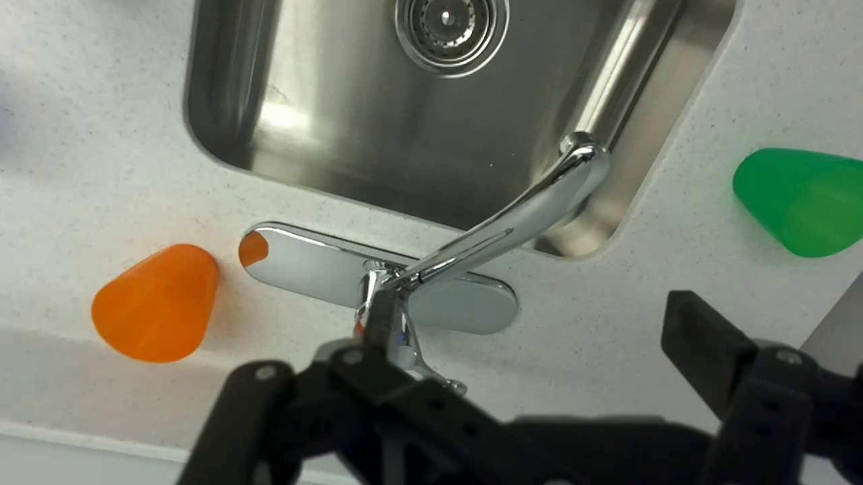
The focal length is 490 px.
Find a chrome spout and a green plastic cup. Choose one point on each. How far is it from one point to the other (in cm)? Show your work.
Chrome spout: at (507, 232), depth ≈ 29.9 cm
Green plastic cup: at (802, 202), depth ≈ 35.5 cm
Offset across the image ≈ 22.1 cm
Depth offset = 35.5 - 29.9 = 5.6 cm
Straight-line distance = sqrt(offset across the image^2 + depth offset^2) = sqrt(22.1^2 + 5.6^2) = 22.8 cm
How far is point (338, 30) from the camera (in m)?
0.499
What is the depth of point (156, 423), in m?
0.411
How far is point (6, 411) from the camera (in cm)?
38.2
